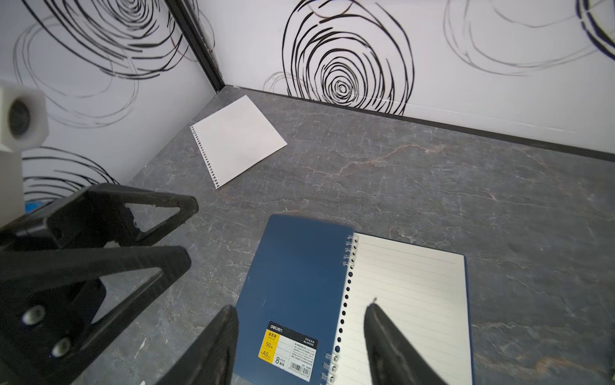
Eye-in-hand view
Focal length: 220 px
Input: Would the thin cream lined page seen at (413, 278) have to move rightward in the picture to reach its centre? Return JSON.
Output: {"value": "no"}
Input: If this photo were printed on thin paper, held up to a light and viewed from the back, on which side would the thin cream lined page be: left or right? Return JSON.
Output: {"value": "left"}
